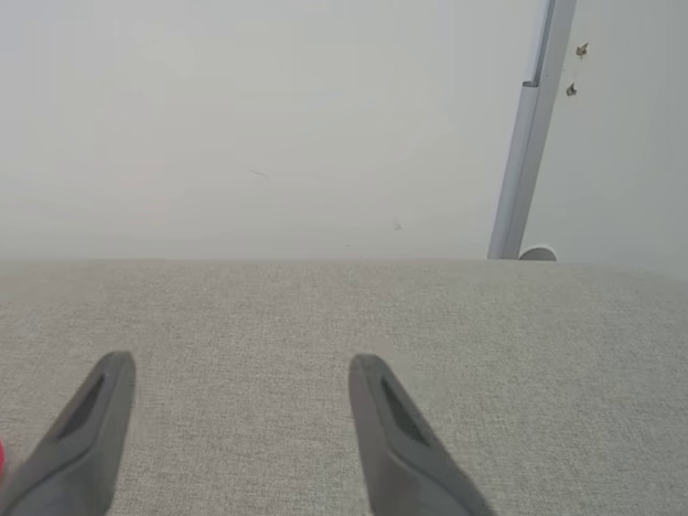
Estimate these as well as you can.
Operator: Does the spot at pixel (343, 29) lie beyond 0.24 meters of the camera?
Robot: Yep.
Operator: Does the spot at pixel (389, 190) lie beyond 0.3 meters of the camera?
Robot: Yep.
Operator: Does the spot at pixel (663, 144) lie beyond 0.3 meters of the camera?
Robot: Yep.
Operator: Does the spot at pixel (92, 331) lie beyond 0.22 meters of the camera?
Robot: Yep.
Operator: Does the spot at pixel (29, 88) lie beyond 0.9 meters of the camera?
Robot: Nope.
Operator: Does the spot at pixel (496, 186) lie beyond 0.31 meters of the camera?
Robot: Yep.
